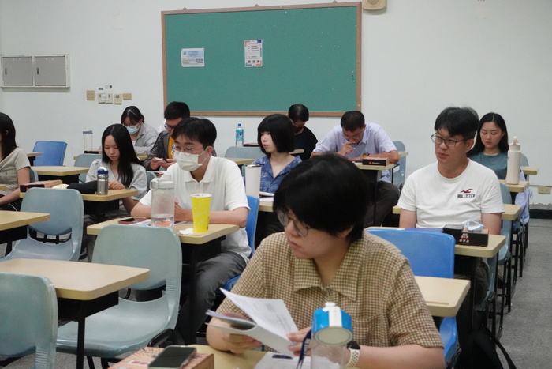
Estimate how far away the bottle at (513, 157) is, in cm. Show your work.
Edge pixels: (515, 136), (511, 184)
Real size across the view ≈ 28.4 cm
Size in the image = √((515 - 511)² + (184 - 136)²) = 48 px
Focal length ≈ 810 px
Distance = focal length · real size / size in the image = 810 · 28.4 / 48 = 479.2 cm
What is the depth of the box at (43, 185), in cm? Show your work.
Edge pixels: (19, 189), (62, 181)
Real size across the view ≈ 26.4 cm
Size in the image = √((62 - 19)² + (189 - 181)²) = 44 px
Distance = focal length · real size / size in the image = 810 · 26.4 / 44 = 486.0 cm
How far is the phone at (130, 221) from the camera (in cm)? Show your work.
Edge pixels: (117, 221), (146, 219)
Real size across the view ≈ 12.5 cm
Size in the image = √((146 - 117)² + (221 - 219)²) = 29 px
Distance = focal length · real size / size in the image = 810 · 12.5 / 29 = 349.1 cm
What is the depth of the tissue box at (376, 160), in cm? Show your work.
Edge pixels: (362, 159), (388, 161)
Real size across the view ≈ 19.4 cm
Size in the image = √((388 - 362)² + (161 - 159)²) = 26 px
Distance = focal length · real size / size in the image = 810 · 19.4 / 26 = 604.4 cm
